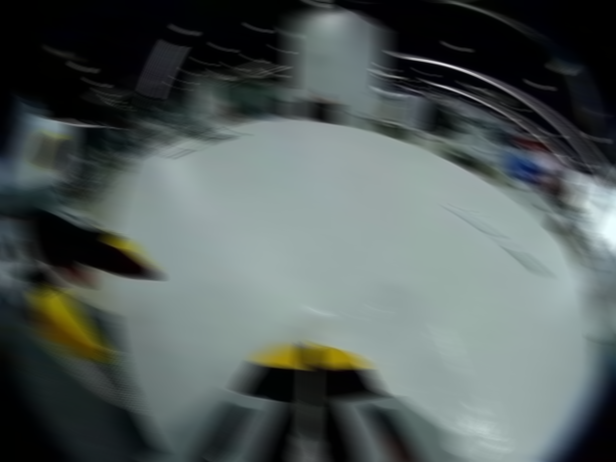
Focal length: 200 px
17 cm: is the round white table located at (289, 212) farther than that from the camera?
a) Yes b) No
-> a
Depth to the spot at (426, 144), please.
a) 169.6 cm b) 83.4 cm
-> a
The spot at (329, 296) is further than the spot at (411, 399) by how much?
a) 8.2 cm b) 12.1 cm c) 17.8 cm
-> a
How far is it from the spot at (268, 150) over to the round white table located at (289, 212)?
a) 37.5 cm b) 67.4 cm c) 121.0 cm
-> a
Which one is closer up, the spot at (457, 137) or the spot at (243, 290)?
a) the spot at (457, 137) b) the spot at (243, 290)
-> b
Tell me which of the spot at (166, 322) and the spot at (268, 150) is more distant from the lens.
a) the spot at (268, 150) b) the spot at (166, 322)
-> a
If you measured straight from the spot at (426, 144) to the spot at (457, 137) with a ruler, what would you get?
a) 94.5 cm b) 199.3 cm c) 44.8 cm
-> c
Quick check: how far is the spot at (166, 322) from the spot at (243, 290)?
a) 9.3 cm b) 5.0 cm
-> a
